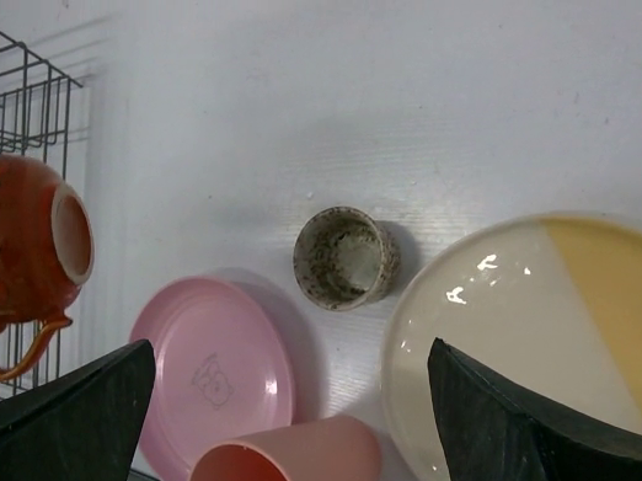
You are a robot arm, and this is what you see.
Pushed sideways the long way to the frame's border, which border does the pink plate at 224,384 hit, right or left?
Right
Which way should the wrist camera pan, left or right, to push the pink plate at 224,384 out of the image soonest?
Right
